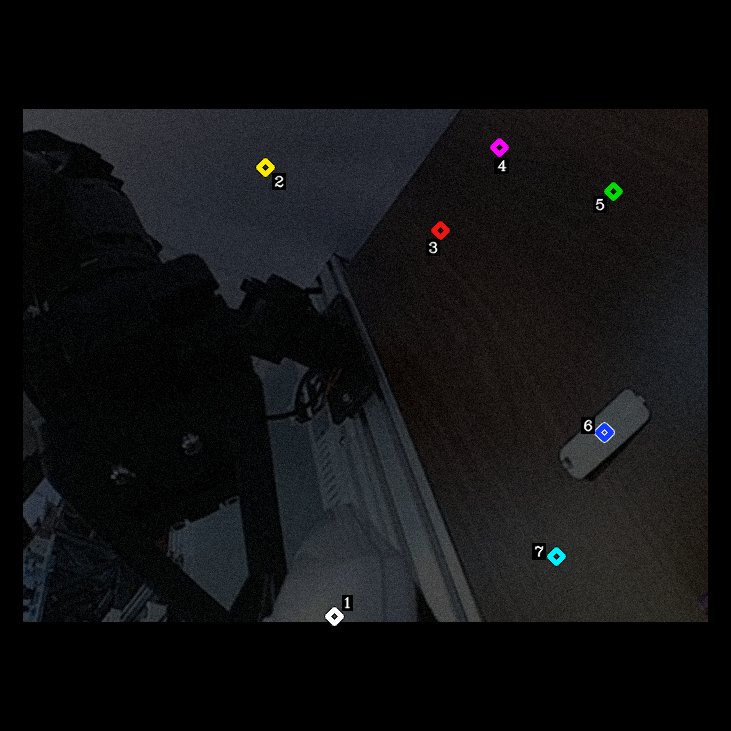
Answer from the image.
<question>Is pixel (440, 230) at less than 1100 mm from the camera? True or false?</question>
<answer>True.</answer>
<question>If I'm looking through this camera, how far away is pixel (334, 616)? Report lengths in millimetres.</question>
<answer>56 mm.</answer>
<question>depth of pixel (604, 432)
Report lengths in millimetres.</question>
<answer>289 mm.</answer>
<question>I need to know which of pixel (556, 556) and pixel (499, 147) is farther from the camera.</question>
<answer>Pixel (499, 147).</answer>
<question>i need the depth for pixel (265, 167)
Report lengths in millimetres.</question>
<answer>662 mm.</answer>
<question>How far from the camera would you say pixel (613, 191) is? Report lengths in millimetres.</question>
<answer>354 mm.</answer>
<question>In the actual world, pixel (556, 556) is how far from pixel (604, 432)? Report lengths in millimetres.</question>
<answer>80 mm.</answer>
